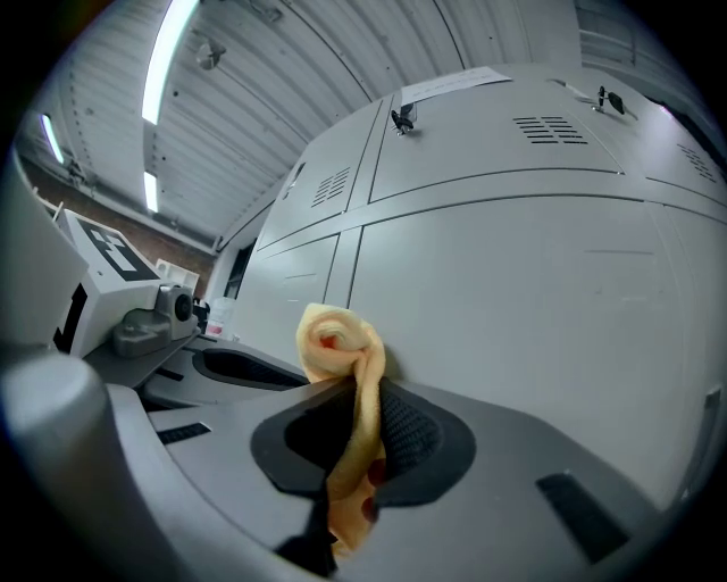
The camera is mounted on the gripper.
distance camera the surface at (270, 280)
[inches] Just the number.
9.6
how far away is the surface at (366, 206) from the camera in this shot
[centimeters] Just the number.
17.3
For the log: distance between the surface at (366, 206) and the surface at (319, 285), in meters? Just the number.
0.098
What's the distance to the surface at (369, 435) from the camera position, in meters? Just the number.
0.092
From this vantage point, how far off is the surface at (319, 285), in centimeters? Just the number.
17.2
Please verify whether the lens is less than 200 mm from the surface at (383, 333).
Yes.
